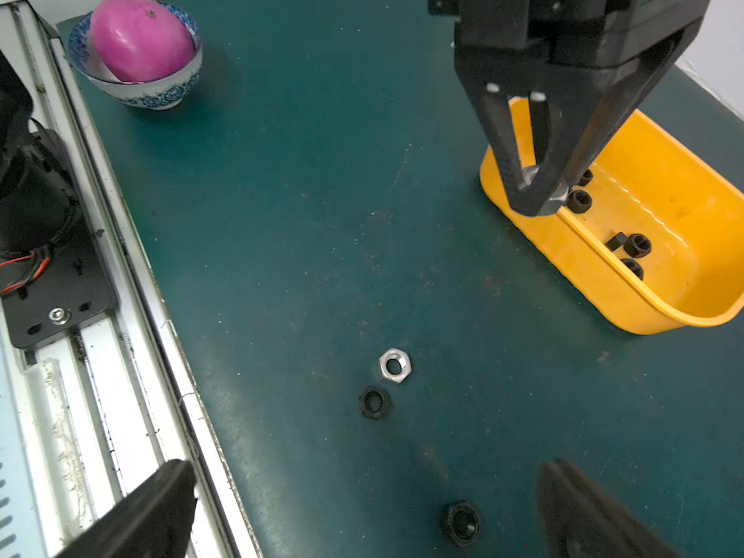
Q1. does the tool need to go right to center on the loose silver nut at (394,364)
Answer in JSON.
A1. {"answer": true}

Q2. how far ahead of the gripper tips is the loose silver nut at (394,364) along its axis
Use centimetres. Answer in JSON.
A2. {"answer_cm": 17.6}

